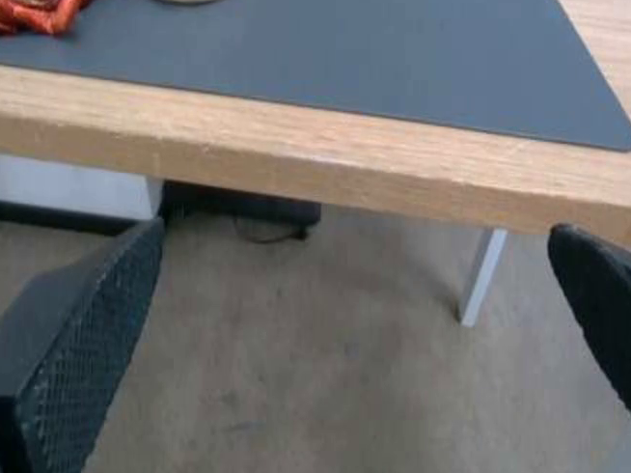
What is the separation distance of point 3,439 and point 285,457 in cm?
88.9

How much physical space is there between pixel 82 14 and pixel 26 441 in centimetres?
28.3

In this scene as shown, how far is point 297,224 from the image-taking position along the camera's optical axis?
1.22m

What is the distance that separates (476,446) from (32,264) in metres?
1.05

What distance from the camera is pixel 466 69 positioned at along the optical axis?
0.29 m

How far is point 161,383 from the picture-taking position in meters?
0.97

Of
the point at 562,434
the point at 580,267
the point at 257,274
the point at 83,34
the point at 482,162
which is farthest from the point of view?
the point at 257,274

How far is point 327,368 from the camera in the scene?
1028 millimetres

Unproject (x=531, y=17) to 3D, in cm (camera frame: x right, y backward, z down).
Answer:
(16.0, -33.9, -12.1)

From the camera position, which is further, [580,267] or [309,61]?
[309,61]

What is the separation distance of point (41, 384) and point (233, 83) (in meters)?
0.21

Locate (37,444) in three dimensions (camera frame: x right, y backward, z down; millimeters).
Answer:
(-41, -69, 23)

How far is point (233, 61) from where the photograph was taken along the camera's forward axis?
0.28m

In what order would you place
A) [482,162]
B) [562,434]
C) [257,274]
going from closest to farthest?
[482,162], [562,434], [257,274]

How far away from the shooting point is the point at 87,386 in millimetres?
83

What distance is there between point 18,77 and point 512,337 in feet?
3.57

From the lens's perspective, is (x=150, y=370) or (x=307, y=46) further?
(x=150, y=370)

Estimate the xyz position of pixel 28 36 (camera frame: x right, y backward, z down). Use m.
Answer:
(-0.171, -0.275, -0.090)

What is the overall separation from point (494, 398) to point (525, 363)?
12.0 cm

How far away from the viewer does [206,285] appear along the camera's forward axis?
3.715 ft

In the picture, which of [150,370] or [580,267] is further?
[150,370]

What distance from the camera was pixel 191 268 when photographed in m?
1.16

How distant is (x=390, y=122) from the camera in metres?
0.25
